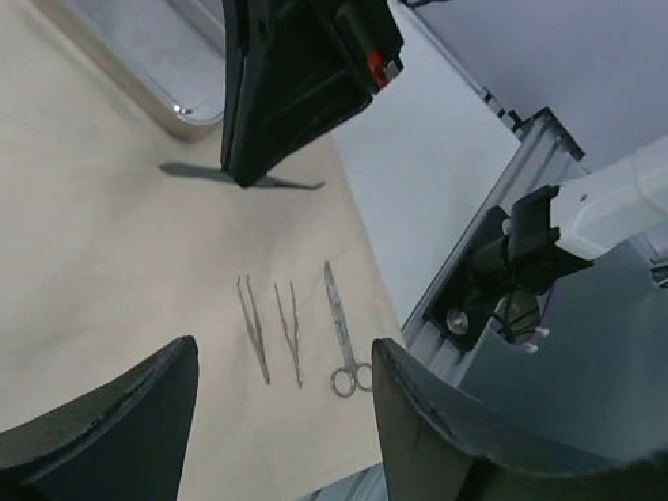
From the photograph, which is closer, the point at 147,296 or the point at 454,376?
the point at 147,296

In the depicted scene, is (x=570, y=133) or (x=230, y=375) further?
(x=570, y=133)

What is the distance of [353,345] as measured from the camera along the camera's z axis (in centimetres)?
53.1

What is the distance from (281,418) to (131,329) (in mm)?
154

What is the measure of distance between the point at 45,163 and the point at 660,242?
825mm

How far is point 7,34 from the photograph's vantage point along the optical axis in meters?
0.470

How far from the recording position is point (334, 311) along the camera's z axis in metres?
0.534

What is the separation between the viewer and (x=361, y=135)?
63.3cm

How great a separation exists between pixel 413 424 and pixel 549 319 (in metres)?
0.631

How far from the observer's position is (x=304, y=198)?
56.2 cm

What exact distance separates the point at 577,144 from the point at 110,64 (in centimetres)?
65.2

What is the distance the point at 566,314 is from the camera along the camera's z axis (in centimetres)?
69.2

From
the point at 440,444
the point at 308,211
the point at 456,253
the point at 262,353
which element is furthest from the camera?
the point at 456,253

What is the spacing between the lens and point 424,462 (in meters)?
0.086

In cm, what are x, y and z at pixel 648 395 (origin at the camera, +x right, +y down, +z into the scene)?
(42.2, 19.6, 72.4)

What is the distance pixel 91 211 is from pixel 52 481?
434mm

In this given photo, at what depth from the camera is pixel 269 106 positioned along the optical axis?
261 mm

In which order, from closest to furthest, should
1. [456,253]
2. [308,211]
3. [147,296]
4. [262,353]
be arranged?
[147,296] < [262,353] < [308,211] < [456,253]

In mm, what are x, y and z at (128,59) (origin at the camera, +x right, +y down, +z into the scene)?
(-189, -175, 489)

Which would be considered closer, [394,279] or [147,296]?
[147,296]

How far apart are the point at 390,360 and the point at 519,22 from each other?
74.0 cm

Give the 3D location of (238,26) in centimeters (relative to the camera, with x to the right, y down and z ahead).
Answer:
(-4.5, -10.4, 25.4)

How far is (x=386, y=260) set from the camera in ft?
1.934
